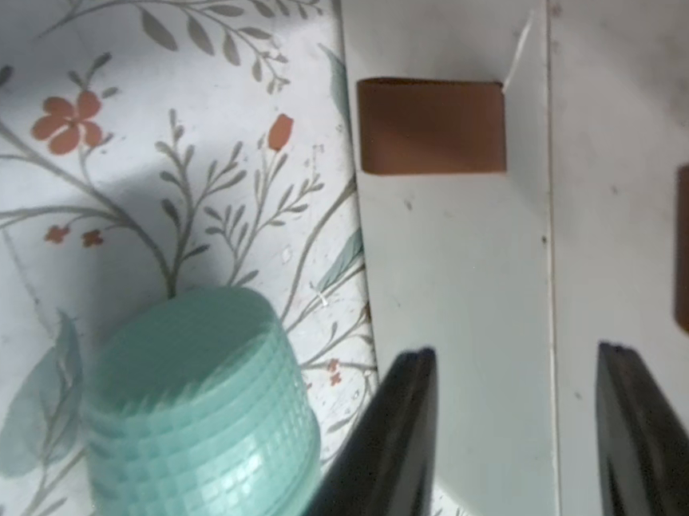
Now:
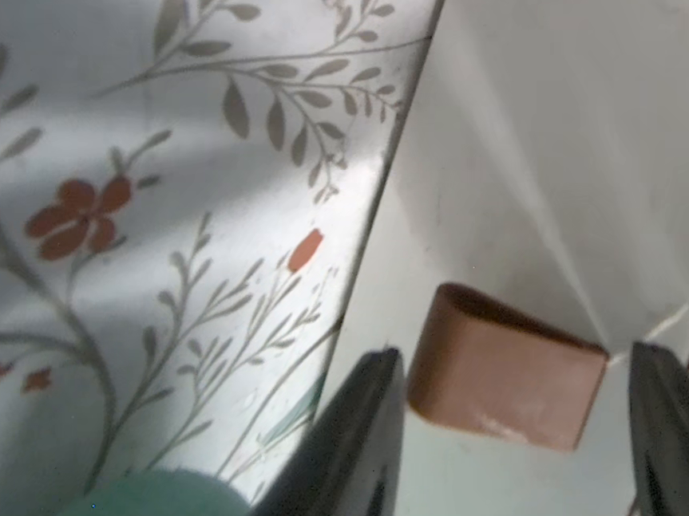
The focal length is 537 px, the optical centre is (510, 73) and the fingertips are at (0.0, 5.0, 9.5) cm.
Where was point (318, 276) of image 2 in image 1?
[304, 152]
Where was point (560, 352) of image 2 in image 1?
[463, 92]
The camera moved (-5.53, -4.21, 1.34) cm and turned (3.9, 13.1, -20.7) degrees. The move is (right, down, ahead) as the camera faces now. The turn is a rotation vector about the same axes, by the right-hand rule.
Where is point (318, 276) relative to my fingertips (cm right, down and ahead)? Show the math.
Same point in image 1: (304, 152)
Lens distortion: small
Corrected for the turn = (304, 152) rotated by (-3.9, -13.1, 20.7) degrees = (122, 89)
Shift in x = 122 - 318 = -196 px
Pixels from centre = 122 - 510 = -388 px
Depth = (focal length × move right - pixels from centre × move ahead) / shift = (537 × (-5.53) - (-388) × 1.34) / (-196) = (-2969.61 - (-519.92)) / (-196) = -2449.69 / (-196) = 12.5 cm
Right of the camera ≈ -4.5 cm
Down from the camera ≈ 4.4 cm
Offset = (right, down, depth) - fingertips = (-4.5, 4.4, 12.5) - (0.0, 5.0, 9.5) = (-4.5, -0.6, 3.0) cm
Between the fingers? no
